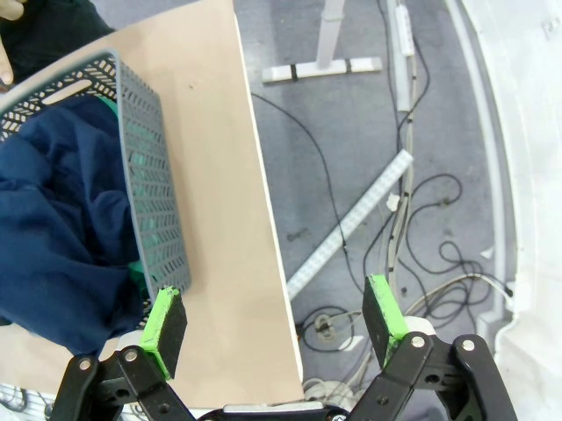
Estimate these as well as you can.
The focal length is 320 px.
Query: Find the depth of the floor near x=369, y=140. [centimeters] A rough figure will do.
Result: 125 cm
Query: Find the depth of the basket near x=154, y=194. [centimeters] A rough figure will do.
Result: 33 cm
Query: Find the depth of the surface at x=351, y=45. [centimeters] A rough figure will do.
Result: 123 cm
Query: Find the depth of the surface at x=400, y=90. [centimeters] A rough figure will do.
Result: 123 cm
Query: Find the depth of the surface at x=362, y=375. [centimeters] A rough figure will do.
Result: 131 cm
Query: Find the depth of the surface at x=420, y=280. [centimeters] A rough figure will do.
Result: 126 cm
